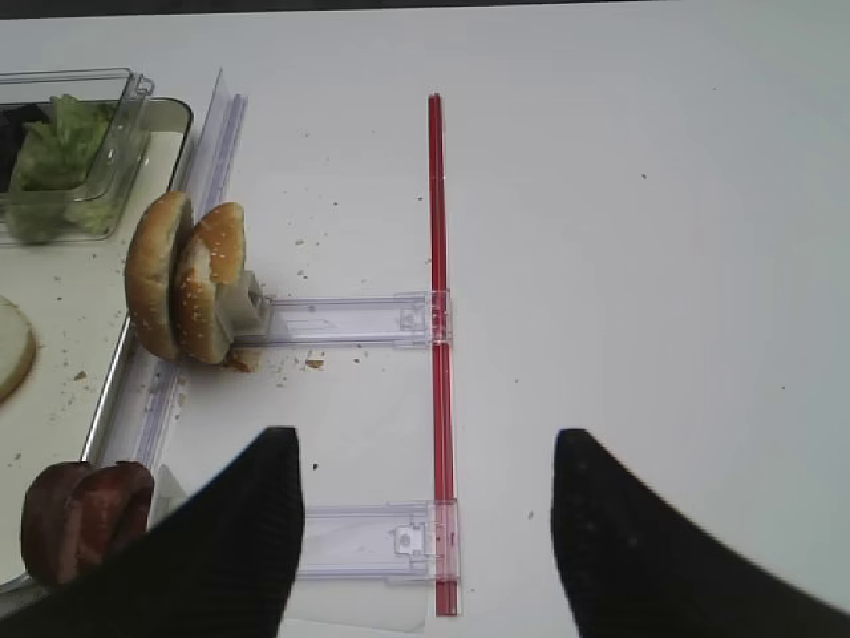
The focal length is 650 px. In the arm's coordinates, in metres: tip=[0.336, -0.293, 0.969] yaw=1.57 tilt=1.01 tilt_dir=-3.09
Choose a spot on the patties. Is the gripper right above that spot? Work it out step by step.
Patties: at (80, 520)
Where the gripper would land: below the image
Offset right in the image ≈ -0.154 m
Offset up in the image ≈ 0.042 m
Image right, in the arm's axes = (cos(yaw), sin(yaw)) = (cos(1.57), sin(1.57)) = (0.001, 1.000)
Image up, in the arm's axes = (-sin(yaw), cos(yaw)) = (-1.000, 0.001)
Move = offset right × image right + offset up × image up = -0.154 × (0.001, 1.000) + 0.042 × (-1.000, 0.001) = (-0.042, -0.154) m
Target = tip + move = (0.336, -0.293) + (-0.042, -0.154) = (0.294, -0.447) m
Length of the move = √((-0.042)² + (-0.154)²) = 0.160 m
Lined up (within 0.02 m)? 0.160 ≥ 0.02, so no
